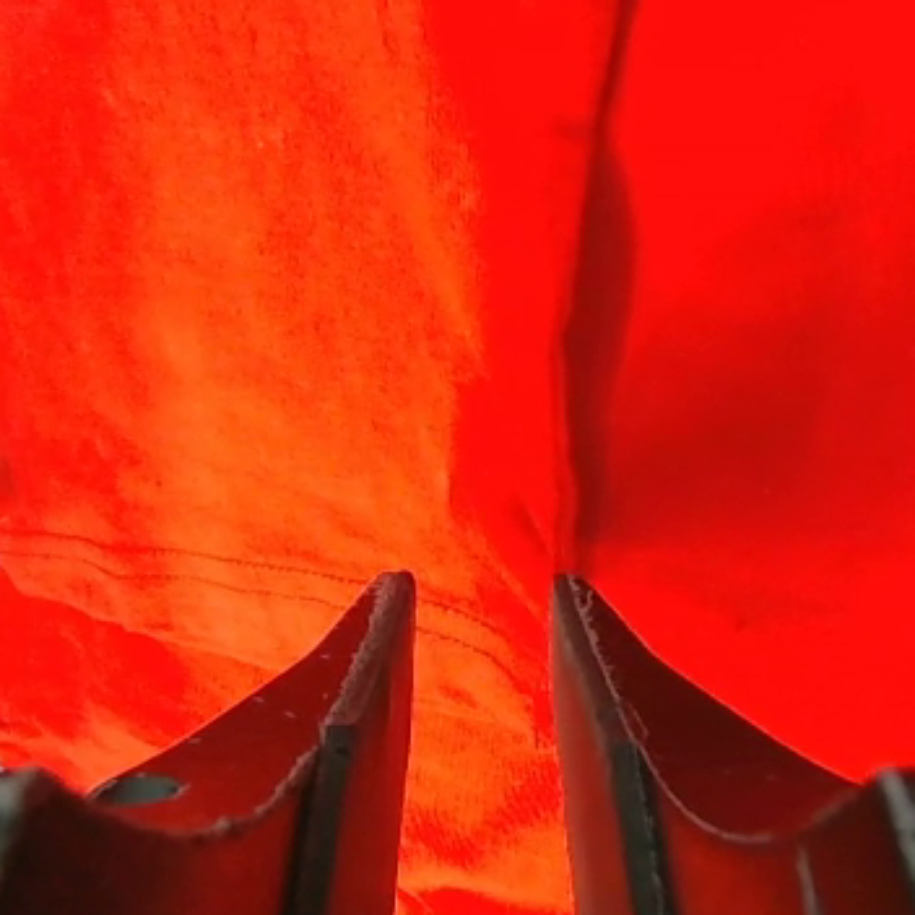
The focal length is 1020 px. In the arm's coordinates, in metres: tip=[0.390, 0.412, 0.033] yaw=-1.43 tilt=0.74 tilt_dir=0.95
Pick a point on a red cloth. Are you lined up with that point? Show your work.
Red cloth: pixel (778, 235)
Going straight down, the gripper lands at: (527, 562)
Gap right in the image ≈ 0.034 m
Gap up in the image ≈ 0.054 m
Image right, in the arm's axes = (cos(yaw), sin(yaw)) = (cos(-1.43), sin(-1.43)) = (0.140, -0.990)
Image up, in the arm's axes = (-sin(yaw), cos(yaw)) = (0.990, 0.140)
Move = gap right × image right + gap up × image up = 0.034 × (0.140, -0.990) + 0.054 × (0.990, 0.140) = (0.058, -0.026) m
Target = tip + move = (0.390, 0.412) + (0.058, -0.026) = (0.448, 0.386) m
Length of the move = √(0.058² + (-0.026)²) = 0.064 m
Lined up (within 0.02 m)? 0.064 ≥ 0.02, so no
